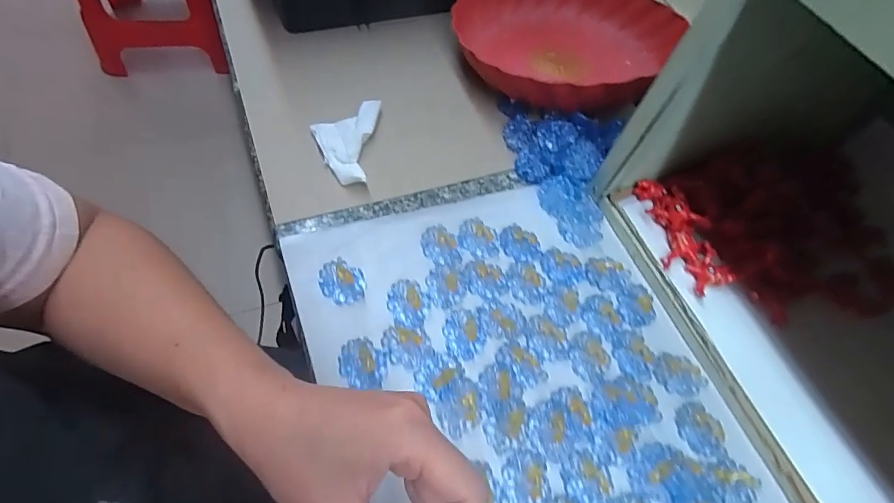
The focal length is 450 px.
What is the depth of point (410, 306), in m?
0.339
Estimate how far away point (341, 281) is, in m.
0.338
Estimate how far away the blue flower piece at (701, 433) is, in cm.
32.0
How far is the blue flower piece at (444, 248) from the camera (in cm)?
37.0
